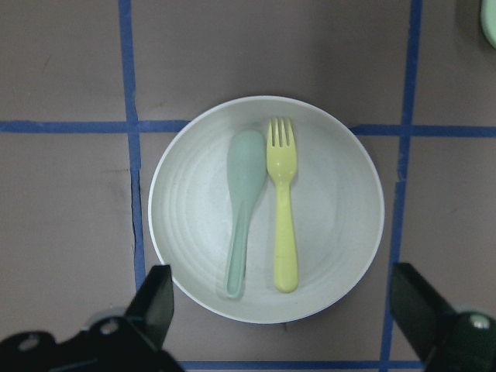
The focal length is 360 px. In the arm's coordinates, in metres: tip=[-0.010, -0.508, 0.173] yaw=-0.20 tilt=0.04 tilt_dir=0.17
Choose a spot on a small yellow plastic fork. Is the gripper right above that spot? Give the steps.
Small yellow plastic fork: at (281, 146)
Going straight down, the gripper lands at: (264, 189)
Gap right in the picture ≈ 0.015 m
Gap up in the picture ≈ 0.042 m
Picture right, in the arm's axes = (cos(yaw), sin(yaw)) = (cos(-0.20), sin(-0.20)) = (0.980, -0.199)
Picture up, in the arm's axes = (-sin(yaw), cos(yaw)) = (0.199, 0.980)
Move = gap right × picture right + gap up × picture up = 0.015 × (0.980, -0.199) + 0.042 × (0.199, 0.980) = (0.023, 0.038) m
New position = tip + move = (-0.010, -0.508) + (0.023, 0.038) = (0.013, -0.470) m
Length of the move = √(0.023² + 0.038²) = 0.044 m
Lined up (within 0.02 m)? 0.044 ≥ 0.02, so no
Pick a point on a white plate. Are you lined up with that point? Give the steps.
White plate: at (338, 199)
Going straight down, the gripper lands at: (264, 189)
Gap right in the picture ≈ 0.069 m
Gap up in the picture ≈ -0.010 m
Picture right, in the arm's axes = (cos(yaw), sin(yaw)) = (cos(-0.20), sin(-0.20)) = (0.980, -0.199)
Picture up, in the arm's axes = (-sin(yaw), cos(yaw)) = (0.199, 0.980)
Move = gap right × picture right + gap up × picture up = 0.069 × (0.980, -0.199) + (-0.010) × (0.199, 0.980) = (0.066, -0.024) m
New position = tip + move = (-0.010, -0.508) + (0.066, -0.024) = (0.056, -0.532) m
Length of the move = √(0.066² + (-0.024)²) = 0.070 m
Lined up (within 0.02 m)? 0.070 ≥ 0.02, so no
